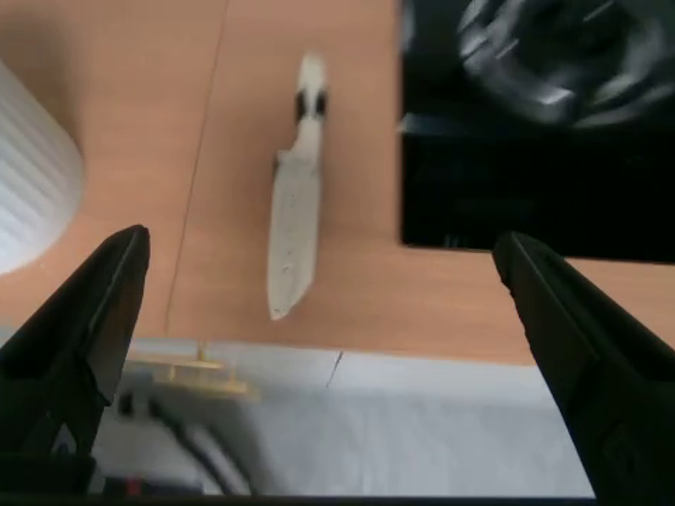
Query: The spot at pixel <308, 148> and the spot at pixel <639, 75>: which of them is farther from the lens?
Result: That's the spot at pixel <639, 75>.
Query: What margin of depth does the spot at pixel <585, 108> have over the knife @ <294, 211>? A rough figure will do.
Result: 8 cm more distance.
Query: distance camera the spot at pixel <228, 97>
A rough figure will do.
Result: About 47 cm.
